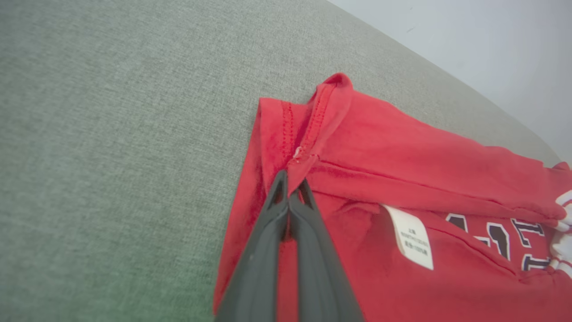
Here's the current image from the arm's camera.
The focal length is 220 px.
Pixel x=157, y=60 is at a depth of 12.6 centimetres.
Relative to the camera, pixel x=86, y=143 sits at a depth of 9.5 centimetres.
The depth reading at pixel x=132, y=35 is 12.8 centimetres.
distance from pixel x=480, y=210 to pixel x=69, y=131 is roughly 27.1 centimetres
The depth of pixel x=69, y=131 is 9.4 centimetres.
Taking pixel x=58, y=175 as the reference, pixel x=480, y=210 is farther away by 8.4 centimetres.
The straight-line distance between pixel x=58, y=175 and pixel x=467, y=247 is 23.6 centimetres.
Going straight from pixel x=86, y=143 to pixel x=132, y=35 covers 7.8 centimetres.
